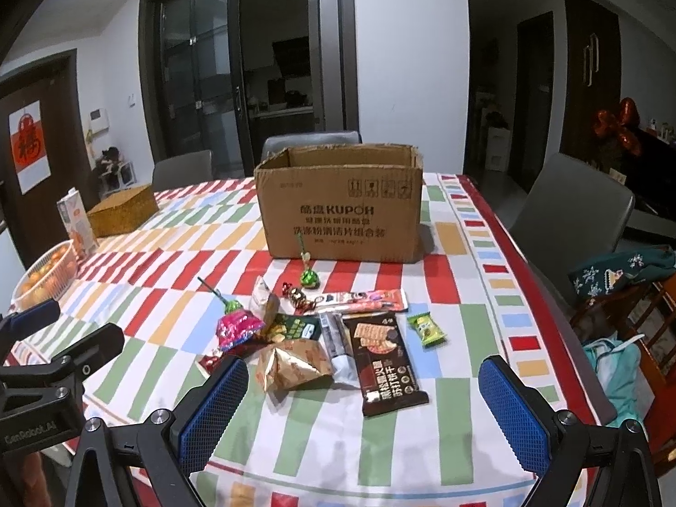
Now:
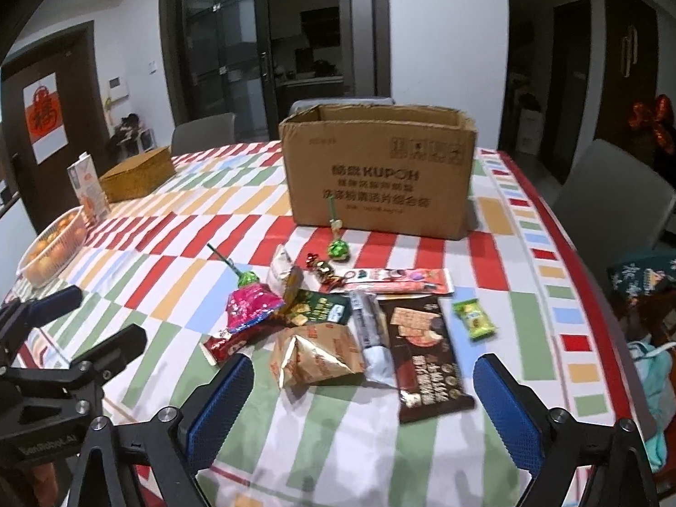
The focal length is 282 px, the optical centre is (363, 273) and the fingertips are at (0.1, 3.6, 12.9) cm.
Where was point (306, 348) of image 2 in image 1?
[283, 357]
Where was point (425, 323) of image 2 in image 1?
[382, 335]
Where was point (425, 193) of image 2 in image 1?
[381, 225]
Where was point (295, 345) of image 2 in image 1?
[275, 356]
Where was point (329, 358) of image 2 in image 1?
[302, 364]
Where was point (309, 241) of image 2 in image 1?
[284, 272]
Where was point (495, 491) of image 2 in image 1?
[452, 470]
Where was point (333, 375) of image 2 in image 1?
[306, 379]
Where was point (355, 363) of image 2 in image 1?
[324, 368]
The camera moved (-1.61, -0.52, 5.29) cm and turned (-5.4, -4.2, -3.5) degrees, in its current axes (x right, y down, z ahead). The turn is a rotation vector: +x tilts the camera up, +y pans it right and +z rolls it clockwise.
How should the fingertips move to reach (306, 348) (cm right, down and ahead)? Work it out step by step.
Match in image 1: (283, 357)
Lens distortion: too large to triangulate
Depth by eye ≈ 19.9 cm
Right of the camera ≈ -4.2 cm
Down from the camera ≈ 5.5 cm
Offset = (right, down, depth) - fingertips = (-4.2, 5.5, 19.9) - (0.1, 3.6, 12.9) = (-4.3, 1.9, 7.0) cm
Between the fingers? no
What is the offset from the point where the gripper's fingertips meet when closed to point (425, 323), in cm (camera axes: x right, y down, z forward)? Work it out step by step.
Match in image 1: (382, 335)
Lens distortion: small
Corrected for the turn = (382, 335) rotated by (5.4, 4.2, 3.5) degrees = (399, 310)
Disparity in x = 399 - 425 = -26 px
Pixels from centre = 399 - 363 = 36 px
Depth = (focal length × move right - pixels from centre × move ahead) / disparity = (282 × (-1.61) - 36 × 5.29) / (-26) = (-454.02 - 190.44) / (-26) = -644.46 / (-26) = 24.8 cm
Right of the camera ≈ 5.6 cm
Down from the camera ≈ 4.5 cm
Offset = (right, down, depth) - fingertips = (5.6, 4.5, 24.8) - (0.1, 3.6, 12.9) = (5.5, 0.9, 11.9) cm
Between the fingers? no
